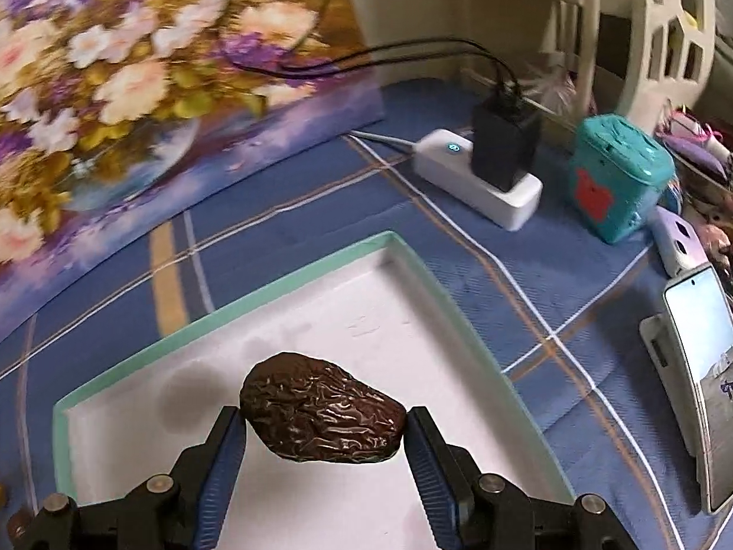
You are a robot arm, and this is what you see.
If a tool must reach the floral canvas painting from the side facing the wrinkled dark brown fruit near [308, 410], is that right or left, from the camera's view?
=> Right.
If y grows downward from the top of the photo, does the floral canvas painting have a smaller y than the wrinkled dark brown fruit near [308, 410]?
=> Yes.
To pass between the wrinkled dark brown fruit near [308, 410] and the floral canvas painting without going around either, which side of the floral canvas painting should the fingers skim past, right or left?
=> Right.
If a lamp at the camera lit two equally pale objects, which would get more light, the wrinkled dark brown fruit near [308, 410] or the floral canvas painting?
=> The wrinkled dark brown fruit.
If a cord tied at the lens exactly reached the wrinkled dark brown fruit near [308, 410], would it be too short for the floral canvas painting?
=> Yes.
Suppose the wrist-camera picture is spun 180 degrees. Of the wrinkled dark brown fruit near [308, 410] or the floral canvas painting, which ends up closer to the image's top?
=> The wrinkled dark brown fruit.
